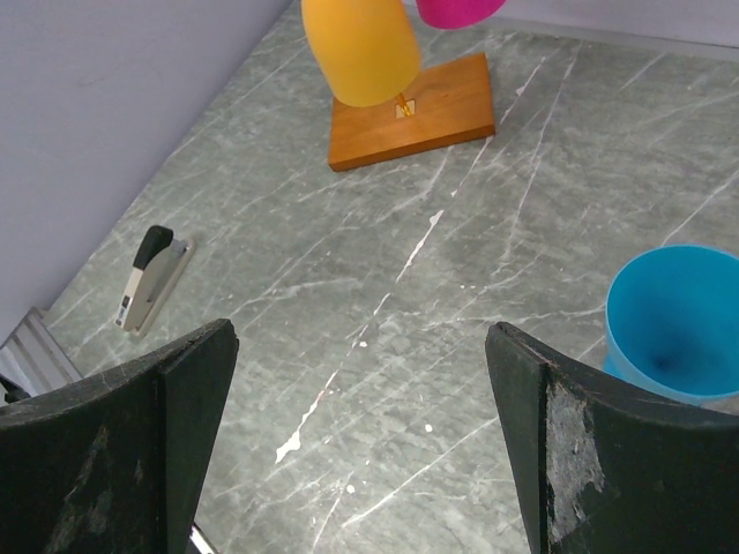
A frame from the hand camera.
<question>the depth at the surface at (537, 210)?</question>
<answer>It's roughly 0.476 m from the lens.</answer>
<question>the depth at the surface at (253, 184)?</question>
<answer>It's roughly 0.657 m from the lens.</answer>
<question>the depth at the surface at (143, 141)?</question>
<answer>It's roughly 0.740 m from the lens.</answer>
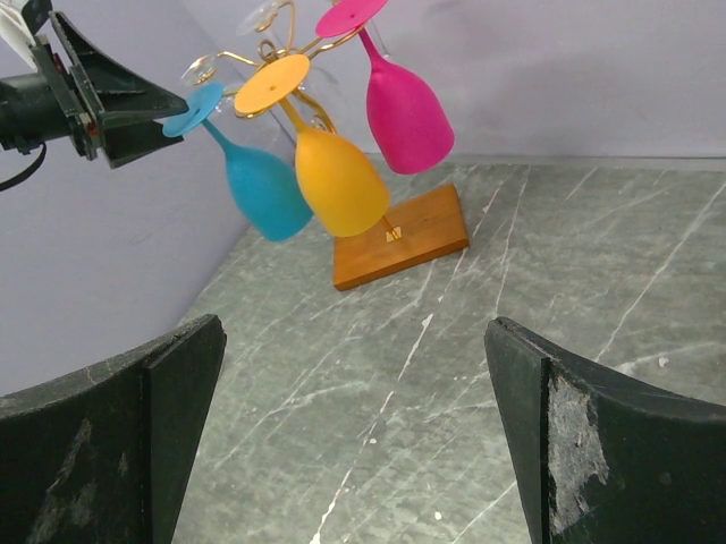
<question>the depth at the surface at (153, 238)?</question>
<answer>It's roughly 0.815 m from the lens.</answer>
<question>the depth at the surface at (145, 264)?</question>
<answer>It's roughly 0.812 m from the lens.</answer>
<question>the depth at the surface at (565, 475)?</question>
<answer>It's roughly 0.093 m from the lens.</answer>
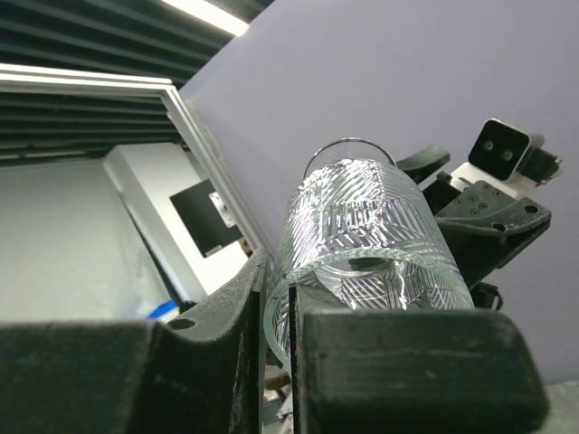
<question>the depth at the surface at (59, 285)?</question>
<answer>It's roughly 2.780 m from the lens.</answer>
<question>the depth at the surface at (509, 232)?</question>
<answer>It's roughly 0.222 m from the lens.</answer>
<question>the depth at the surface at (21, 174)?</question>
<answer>It's roughly 2.943 m from the lens.</answer>
